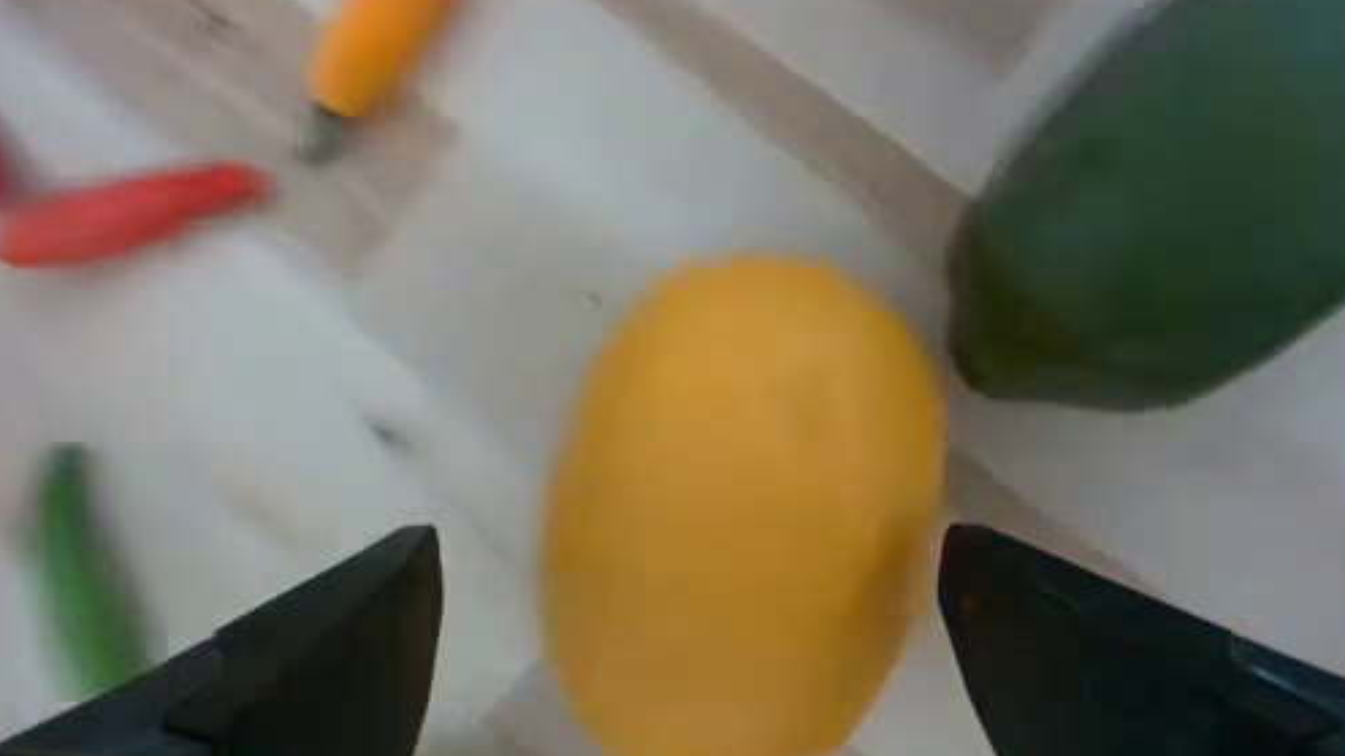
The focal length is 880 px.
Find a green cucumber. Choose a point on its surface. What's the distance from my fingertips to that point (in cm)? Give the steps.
Where the fingertips would meet: at (691, 572), depth ~ 11.0 cm
Green cucumber: at (1227, 180), depth ~ 10.4 cm
Ahead = object depth - fingertip depth = 10.4 - 11.0 = -0.6 cm
Right of the fingertips ~ 6.4 cm
Down from the fingertips ~ -4.8 cm
Total distance = sqrt(ahead**2 + right**2 + down**2) = sqrt((-0.6)**2 + 6.4**2 + (-4.8)**2) = 8.0 cm
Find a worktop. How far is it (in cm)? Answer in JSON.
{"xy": [546, 245], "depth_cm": 16.5}
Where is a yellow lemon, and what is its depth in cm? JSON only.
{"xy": [744, 524], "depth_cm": 11.5}
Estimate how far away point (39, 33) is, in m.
0.19
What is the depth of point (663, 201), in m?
0.16
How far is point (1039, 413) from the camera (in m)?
0.15
